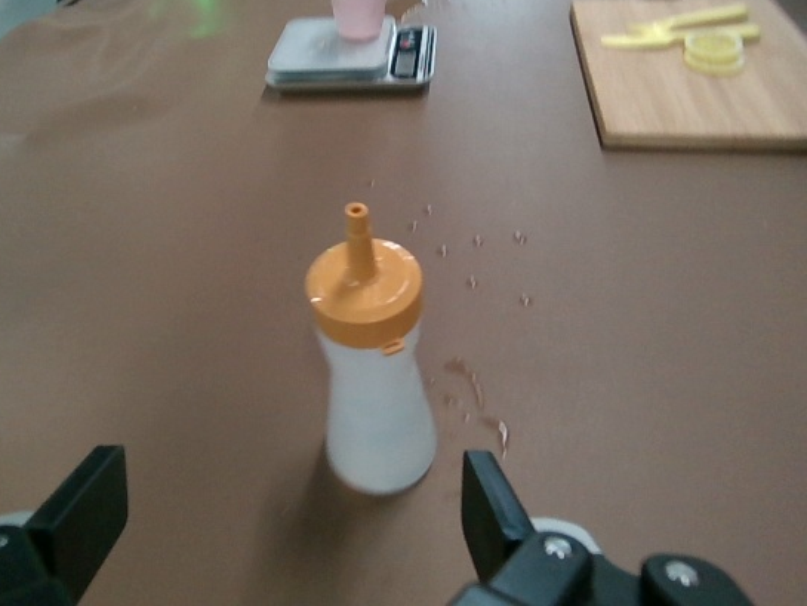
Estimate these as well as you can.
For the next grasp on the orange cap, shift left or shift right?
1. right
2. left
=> 1.
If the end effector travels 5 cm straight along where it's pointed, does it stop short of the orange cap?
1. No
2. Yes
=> 2.
